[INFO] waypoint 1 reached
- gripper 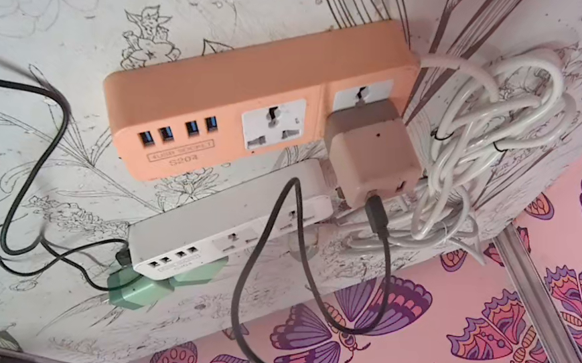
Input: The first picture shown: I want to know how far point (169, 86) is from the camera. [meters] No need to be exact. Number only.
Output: 0.22
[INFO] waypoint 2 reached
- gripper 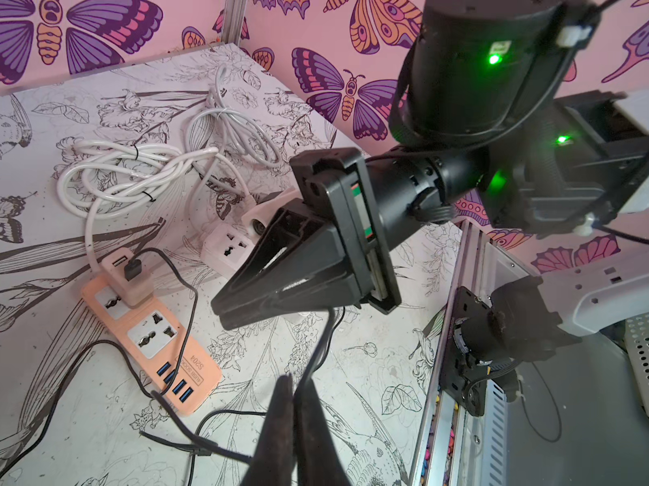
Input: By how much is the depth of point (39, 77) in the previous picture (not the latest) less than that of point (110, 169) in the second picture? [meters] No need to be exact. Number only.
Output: 0.11
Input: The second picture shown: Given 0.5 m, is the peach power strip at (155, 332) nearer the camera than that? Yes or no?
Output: Yes
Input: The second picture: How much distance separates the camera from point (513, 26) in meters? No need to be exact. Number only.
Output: 0.12
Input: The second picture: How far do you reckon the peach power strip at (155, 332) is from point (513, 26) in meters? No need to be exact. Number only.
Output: 0.33
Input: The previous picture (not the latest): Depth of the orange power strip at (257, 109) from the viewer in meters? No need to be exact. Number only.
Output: 0.23
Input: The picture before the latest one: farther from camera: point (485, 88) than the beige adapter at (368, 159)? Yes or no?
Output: Yes
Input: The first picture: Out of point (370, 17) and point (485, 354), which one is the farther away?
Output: point (485, 354)
